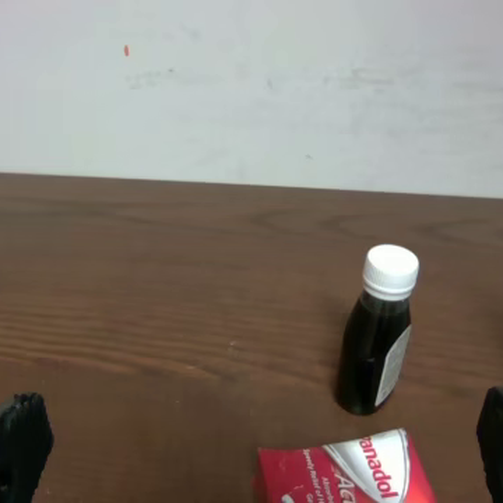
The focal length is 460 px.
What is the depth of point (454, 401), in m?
0.31
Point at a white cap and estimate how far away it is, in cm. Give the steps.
Position in the image: (391, 263)
Edge pixels: (384, 300), (396, 247)
Size in pixels = sqrt((396 - 384)^2 + (300 - 247)^2) = 54 px
Actual size ≈ 3.2 cm
Depth = focal length * actual size / size in pixels = 460 * 3.2 / 54 = 27.3 cm
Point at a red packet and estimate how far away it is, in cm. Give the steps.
Position in the image: (363, 470)
Edge pixels: (260, 465), (421, 465)
Size in pixels = 421 - 260 = 161 px
Actual size ≈ 8.3 cm
Depth = focal length * actual size / size in pixels = 460 * 8.3 / 161 = 23.7 cm
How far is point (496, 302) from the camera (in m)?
0.41
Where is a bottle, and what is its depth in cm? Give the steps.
Position in the image: (379, 323)
Edge pixels: (348, 322), (409, 339)
Size in pixels = sqrt((409 - 348)^2 + (339 - 322)^2) = 63 px
Actual size ≈ 3.8 cm
Depth = focal length * actual size / size in pixels = 460 * 3.8 / 63 = 27.7 cm
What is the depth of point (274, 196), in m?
0.59
